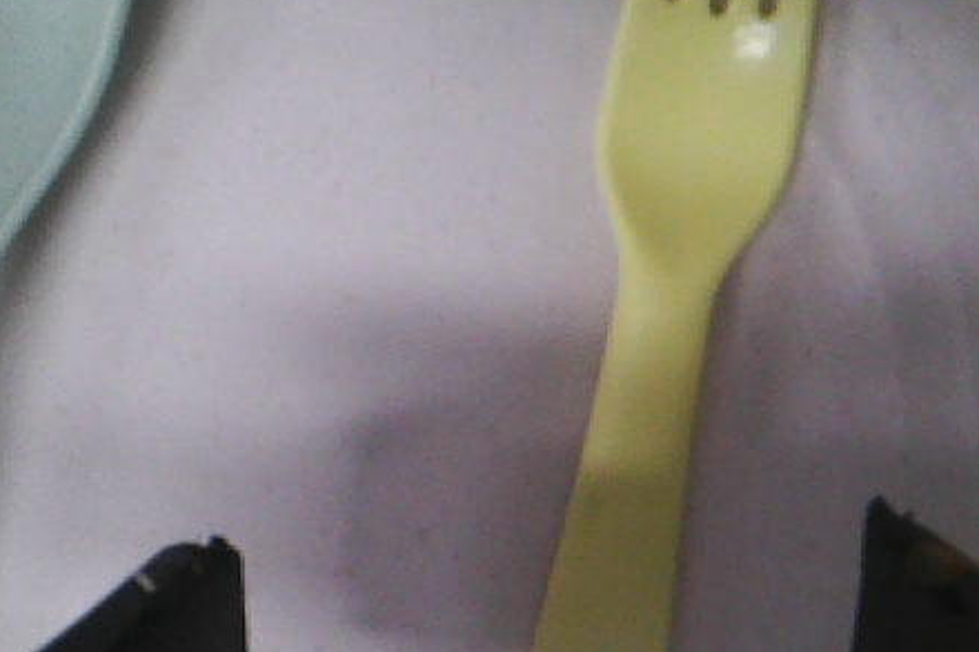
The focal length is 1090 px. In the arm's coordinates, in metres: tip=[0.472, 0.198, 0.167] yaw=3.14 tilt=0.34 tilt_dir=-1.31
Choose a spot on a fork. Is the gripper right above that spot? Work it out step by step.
Fork: pixel (675, 366)
Where the gripper would land: (567, 555)
Offset right in the image ≈ 0.015 m
Offset up in the image ≈ 0.025 m
Image right, in the arm's axes = (cos(yaw), sin(yaw)) = (cos(3.14), sin(3.14)) = (-1.000, 0.002)
Image up, in the arm's axes = (-sin(yaw), cos(yaw)) = (-0.002, -1.000)
Move = offset right * image right + offset up * image up = 0.015 * (-1.000, 0.002) + 0.025 * (-0.002, -1.000) = (-0.015, -0.025) m
Goal = tip + move = (0.472, 0.198) + (-0.015, -0.025) = (0.457, 0.173) m
Length of the move = sqrt((-0.015)^2 + (-0.025)^2) = 0.029 m
Lined up (within 0.02 m)? 0.029 >= 0.02, so no
